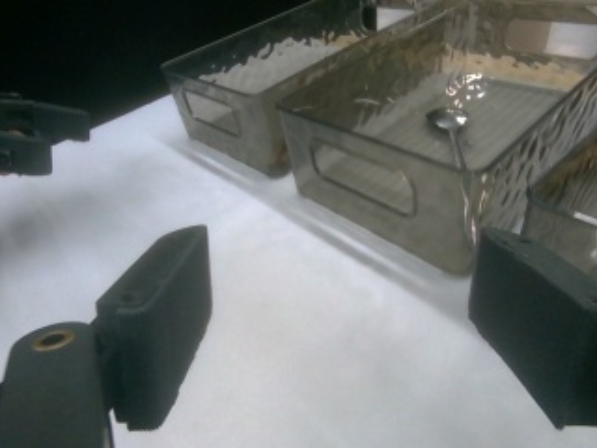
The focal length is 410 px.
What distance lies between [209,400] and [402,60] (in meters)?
0.313

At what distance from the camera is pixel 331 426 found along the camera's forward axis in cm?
18.8

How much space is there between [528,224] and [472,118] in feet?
0.712

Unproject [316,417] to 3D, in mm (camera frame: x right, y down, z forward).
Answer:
(9, 92, 192)

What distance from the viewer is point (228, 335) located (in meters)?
0.236

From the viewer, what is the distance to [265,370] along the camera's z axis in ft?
0.705

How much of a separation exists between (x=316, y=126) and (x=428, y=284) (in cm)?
11.8

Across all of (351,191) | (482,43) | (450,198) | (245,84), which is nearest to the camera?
(450,198)

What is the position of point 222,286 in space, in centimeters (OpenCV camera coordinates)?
(-4.9, 4.1, 26.5)

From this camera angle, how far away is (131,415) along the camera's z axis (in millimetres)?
68

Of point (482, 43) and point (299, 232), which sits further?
point (482, 43)

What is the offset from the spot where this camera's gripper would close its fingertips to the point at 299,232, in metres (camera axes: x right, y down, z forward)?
(-0.009, -0.001, 0.181)

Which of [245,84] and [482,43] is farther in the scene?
[245,84]

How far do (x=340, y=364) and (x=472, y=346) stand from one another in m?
0.068

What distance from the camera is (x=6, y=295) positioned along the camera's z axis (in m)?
0.293

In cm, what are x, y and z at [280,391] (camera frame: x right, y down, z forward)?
(-0.9, 8.5, 20.5)

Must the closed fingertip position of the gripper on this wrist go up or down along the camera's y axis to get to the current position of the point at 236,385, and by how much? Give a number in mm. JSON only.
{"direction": "down", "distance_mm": 77}

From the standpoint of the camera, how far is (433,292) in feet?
0.765

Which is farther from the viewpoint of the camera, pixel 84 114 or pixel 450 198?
pixel 84 114

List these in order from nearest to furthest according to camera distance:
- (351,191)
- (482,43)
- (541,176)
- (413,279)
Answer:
(541,176) < (413,279) < (351,191) < (482,43)

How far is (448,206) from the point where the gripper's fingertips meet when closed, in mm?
115

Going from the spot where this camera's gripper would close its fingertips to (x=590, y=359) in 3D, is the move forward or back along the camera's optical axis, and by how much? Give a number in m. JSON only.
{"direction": "back", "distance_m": 0.046}

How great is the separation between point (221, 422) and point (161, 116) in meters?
0.389

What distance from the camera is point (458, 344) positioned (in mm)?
207

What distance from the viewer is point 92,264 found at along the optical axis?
11.99 inches

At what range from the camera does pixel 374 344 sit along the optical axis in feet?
0.708

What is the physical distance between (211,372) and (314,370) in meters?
0.056
